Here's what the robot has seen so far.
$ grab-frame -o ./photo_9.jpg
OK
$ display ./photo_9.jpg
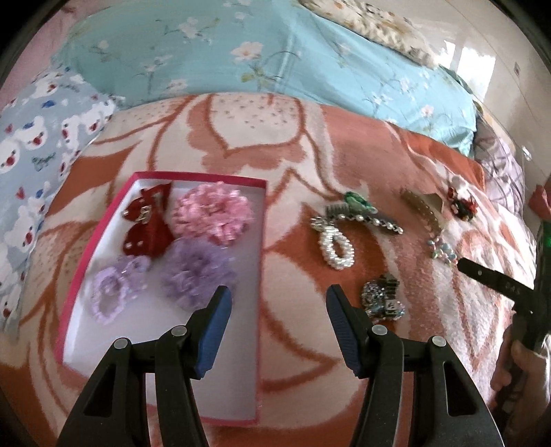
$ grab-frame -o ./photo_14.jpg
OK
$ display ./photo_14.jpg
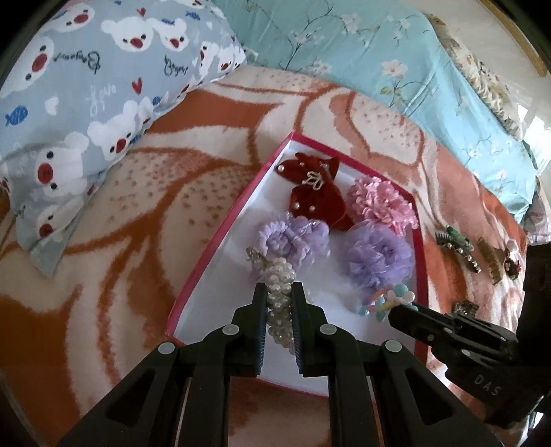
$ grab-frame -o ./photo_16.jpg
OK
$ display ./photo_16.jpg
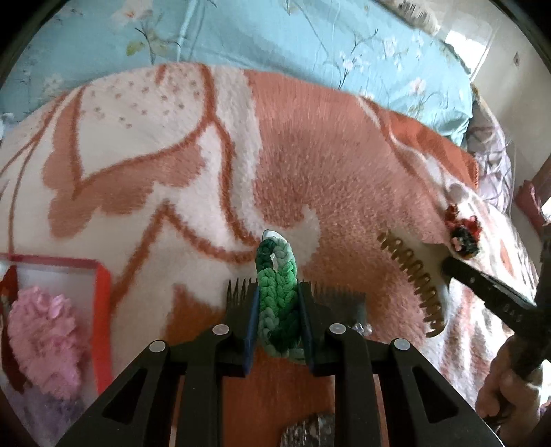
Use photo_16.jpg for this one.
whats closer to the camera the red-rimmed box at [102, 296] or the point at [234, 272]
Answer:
The red-rimmed box at [102, 296].
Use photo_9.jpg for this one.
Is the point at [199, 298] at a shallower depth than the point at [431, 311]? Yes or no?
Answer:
Yes.
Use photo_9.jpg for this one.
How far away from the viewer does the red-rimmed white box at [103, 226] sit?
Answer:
20.3 cm.
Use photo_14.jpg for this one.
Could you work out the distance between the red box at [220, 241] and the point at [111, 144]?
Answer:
17.4 cm.
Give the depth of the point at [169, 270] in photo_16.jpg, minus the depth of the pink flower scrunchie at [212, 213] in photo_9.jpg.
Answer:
-9.1 cm.
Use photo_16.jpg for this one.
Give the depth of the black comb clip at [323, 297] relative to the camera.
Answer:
16.2 cm.
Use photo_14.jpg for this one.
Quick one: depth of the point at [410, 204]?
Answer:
23.8 cm.
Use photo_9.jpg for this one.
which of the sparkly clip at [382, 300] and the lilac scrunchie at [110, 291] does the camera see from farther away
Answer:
The sparkly clip.
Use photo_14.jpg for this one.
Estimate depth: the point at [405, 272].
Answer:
19.3 cm.
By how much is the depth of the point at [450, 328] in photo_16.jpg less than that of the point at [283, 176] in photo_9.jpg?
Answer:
19.0 cm.
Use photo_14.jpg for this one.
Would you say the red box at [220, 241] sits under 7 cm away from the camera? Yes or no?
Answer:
No.
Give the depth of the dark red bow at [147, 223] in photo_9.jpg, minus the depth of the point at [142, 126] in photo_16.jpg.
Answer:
4.9 cm.
